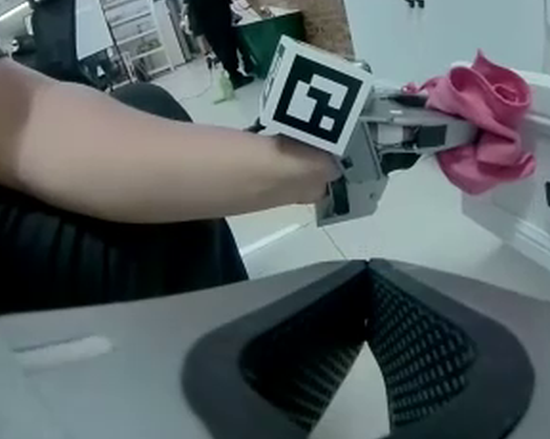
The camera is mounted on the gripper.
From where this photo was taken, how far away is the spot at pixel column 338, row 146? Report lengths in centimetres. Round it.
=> 20 centimetres.
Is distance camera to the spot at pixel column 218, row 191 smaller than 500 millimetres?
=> Yep.
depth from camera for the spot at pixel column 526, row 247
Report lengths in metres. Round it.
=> 0.25 metres.
